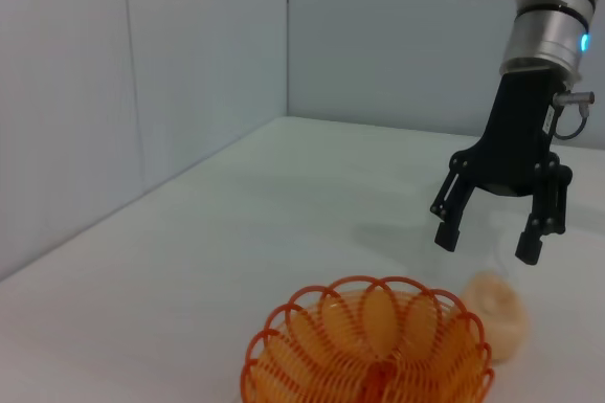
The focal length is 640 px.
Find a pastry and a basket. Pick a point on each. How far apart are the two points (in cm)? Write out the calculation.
Pastry: at (496, 312), depth ~ 44.2 cm
Basket: at (370, 357), depth ~ 41.4 cm
Difference across the image ~ 9.3 cm
Depth difference = 44.2 - 41.4 = 2.8 cm
Straight-line distance = sqrt(difference across the image**2 + depth difference**2) = sqrt(9.3**2 + 2.8**2) = 9.7 cm
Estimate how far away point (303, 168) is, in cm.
79.9
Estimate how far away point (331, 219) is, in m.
0.656
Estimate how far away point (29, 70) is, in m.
0.521
